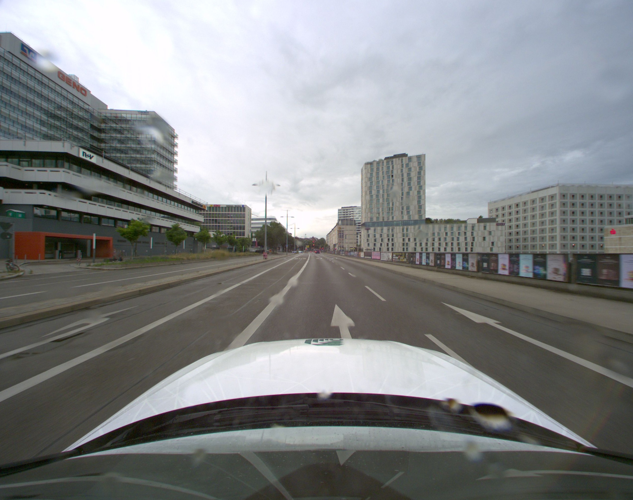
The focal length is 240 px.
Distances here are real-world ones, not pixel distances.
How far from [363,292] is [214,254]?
147 feet

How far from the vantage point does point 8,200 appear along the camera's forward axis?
110 feet

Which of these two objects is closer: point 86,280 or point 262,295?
point 262,295

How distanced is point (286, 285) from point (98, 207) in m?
51.0

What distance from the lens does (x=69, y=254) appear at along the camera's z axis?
129 ft

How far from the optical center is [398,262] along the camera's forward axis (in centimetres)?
2187

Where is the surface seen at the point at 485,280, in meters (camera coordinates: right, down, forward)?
(7.04, 1.35, 10.12)

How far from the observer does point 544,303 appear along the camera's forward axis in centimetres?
584

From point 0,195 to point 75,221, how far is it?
8249 millimetres

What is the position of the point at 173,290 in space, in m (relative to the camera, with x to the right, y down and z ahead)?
(-5.84, 1.65, 9.39)

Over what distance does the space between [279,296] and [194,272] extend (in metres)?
10.9

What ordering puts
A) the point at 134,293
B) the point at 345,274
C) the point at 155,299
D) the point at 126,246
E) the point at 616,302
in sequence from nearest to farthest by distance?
the point at 616,302
the point at 155,299
the point at 134,293
the point at 345,274
the point at 126,246

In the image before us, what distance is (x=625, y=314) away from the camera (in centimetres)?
481

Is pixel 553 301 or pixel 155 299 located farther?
pixel 155 299

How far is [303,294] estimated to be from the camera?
8.25 m

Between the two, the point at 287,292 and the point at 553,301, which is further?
the point at 287,292

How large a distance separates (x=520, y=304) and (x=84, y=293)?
13.4 meters

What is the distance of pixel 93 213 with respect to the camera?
41.6 metres

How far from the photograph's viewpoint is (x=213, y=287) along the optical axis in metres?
10.1

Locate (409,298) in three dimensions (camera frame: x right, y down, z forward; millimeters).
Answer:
(2753, 1532, 7360)

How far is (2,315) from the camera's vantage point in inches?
206

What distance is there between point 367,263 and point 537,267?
56.5ft

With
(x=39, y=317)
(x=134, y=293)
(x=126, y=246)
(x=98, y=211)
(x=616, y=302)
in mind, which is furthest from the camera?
(x=126, y=246)
